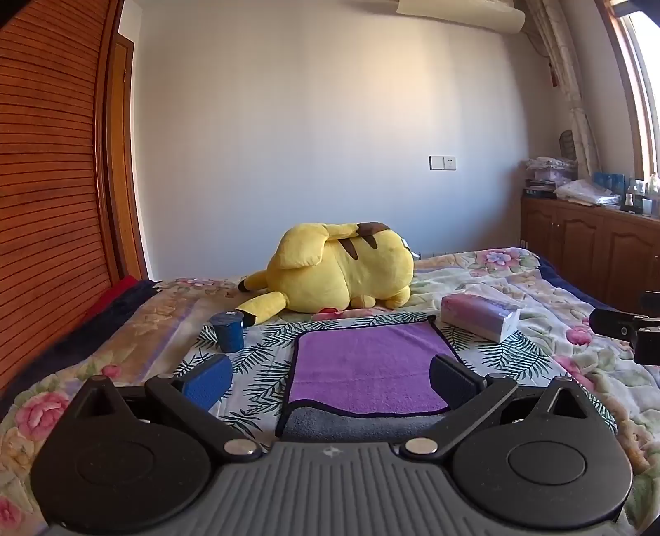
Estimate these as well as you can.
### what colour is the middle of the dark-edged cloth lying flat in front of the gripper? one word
purple

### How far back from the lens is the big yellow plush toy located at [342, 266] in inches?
30.5 inches

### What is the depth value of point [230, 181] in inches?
65.5 inches

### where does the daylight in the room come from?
the window on the right

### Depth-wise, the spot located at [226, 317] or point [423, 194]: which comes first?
the spot located at [226, 317]

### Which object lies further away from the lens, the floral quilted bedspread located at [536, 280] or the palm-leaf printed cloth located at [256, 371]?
the floral quilted bedspread

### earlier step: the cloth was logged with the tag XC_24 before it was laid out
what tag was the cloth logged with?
it was tagged XC_24

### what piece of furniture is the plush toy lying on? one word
bed

